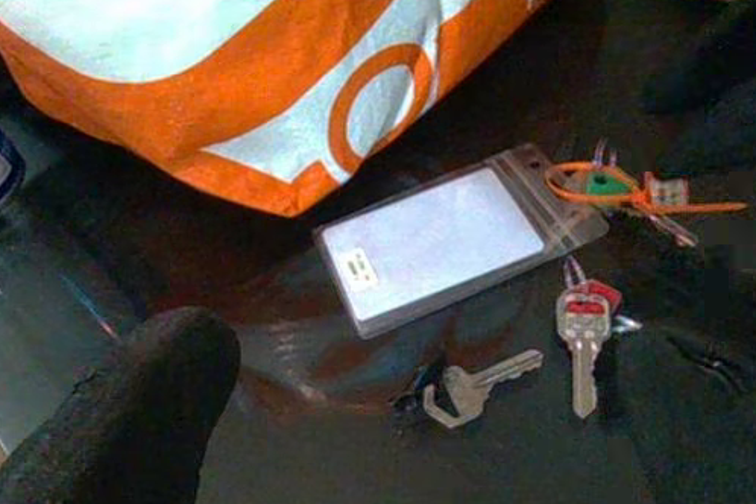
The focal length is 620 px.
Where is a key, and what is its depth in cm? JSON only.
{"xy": [582, 311], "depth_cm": 22.2}
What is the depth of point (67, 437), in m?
0.064
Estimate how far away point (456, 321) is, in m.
0.236
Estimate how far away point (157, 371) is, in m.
0.076
